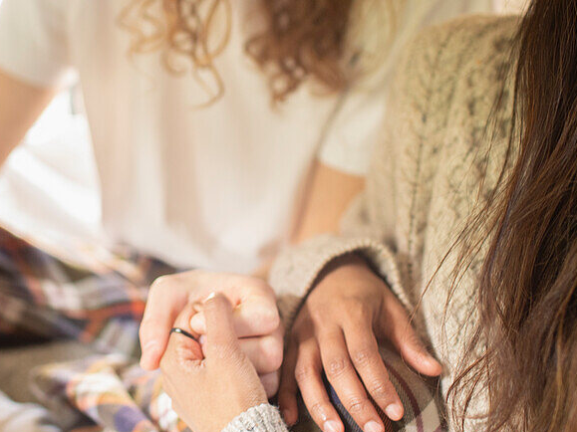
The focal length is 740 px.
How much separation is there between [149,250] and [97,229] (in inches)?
5.7

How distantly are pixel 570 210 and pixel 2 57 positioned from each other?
1.98ft

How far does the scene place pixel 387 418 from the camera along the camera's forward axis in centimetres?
48

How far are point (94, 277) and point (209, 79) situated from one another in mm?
264

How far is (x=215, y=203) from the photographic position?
89cm

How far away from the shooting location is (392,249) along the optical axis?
678mm

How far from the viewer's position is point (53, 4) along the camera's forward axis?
0.81m

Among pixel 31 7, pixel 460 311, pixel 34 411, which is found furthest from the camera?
pixel 31 7

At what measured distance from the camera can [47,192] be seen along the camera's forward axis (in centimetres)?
107

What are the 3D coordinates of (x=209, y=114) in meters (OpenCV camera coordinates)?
(-0.09, -0.12, 0.85)

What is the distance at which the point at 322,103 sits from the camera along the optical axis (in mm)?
844

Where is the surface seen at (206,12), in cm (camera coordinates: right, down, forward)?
(-9, -23, 80)

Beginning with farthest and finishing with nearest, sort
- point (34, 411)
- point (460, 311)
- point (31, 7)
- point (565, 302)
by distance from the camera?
point (31, 7) → point (34, 411) → point (460, 311) → point (565, 302)

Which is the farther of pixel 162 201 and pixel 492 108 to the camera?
pixel 162 201

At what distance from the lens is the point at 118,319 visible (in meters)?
0.80

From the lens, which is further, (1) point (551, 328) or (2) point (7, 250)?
(2) point (7, 250)

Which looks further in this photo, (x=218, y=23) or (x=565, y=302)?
(x=218, y=23)

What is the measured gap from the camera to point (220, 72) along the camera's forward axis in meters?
0.83

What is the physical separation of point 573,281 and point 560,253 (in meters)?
0.03

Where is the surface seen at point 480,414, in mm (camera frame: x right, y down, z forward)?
(112, 117, 468)

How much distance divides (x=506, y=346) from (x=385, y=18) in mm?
476

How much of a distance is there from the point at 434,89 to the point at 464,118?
0.06 metres

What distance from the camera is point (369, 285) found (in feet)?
1.85
